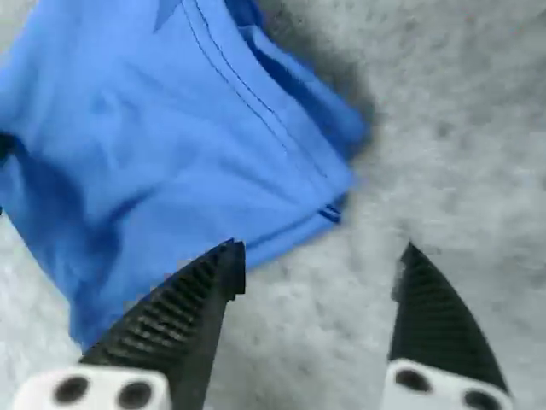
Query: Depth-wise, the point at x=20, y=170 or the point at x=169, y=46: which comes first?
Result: The point at x=169, y=46.
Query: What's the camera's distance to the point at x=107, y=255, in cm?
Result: 22.5 cm.
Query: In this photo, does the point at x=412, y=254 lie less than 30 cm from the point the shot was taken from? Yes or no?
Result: Yes.
